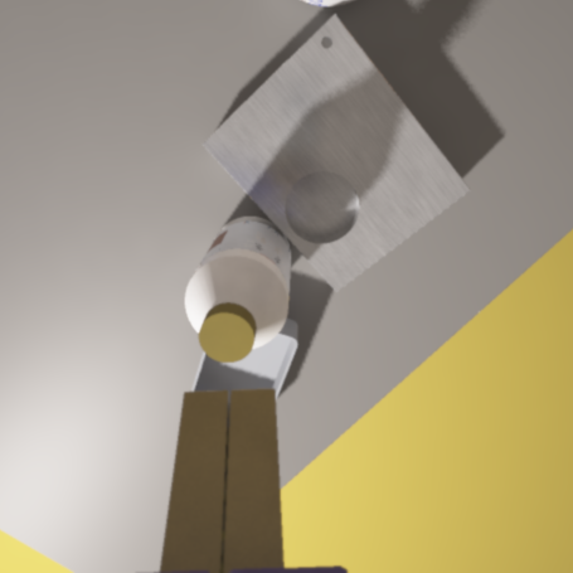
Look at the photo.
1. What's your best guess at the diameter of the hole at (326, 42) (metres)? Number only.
0.007
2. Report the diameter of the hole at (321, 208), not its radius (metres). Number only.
0.052
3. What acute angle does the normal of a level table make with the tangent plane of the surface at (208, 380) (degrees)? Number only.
90
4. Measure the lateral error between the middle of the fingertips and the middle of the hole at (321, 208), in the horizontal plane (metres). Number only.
0.034
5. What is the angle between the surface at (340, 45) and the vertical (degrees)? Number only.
90
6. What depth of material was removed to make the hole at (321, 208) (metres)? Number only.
0.017
